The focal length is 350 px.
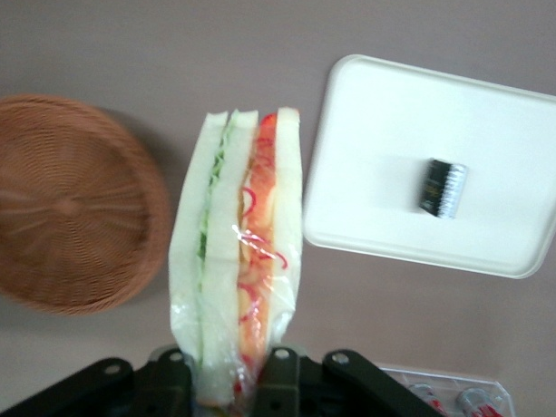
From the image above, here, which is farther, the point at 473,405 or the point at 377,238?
the point at 473,405

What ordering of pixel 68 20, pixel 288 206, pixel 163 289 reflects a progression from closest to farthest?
pixel 288 206
pixel 68 20
pixel 163 289

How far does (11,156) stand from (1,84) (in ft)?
0.303

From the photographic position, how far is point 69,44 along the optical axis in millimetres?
447

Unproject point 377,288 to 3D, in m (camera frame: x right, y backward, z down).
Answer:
(0.156, -0.550, 0.126)

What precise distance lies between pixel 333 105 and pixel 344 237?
19.1cm

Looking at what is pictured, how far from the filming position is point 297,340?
0.571 metres

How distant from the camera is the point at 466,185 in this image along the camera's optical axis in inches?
20.05

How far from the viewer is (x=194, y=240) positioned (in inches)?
4.96

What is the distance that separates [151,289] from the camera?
54.0 centimetres

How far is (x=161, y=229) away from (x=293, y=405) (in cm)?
41.2

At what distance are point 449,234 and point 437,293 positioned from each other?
99 millimetres

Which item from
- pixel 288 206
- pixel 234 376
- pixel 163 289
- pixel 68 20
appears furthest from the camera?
pixel 163 289

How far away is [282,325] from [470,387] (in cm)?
63.5

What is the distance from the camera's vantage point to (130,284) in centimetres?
48.5

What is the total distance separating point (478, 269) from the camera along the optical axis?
54.5cm

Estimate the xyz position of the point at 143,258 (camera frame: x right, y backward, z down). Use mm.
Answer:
(-189, -491, 71)

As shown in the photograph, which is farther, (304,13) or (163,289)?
(163,289)

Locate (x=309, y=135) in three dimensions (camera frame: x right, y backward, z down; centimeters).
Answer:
(4.4, -48.7, -10.1)

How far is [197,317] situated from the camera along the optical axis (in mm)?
116

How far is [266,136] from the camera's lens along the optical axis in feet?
0.532

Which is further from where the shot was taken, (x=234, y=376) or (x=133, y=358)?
(x=133, y=358)

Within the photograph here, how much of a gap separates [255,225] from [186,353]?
0.049 metres
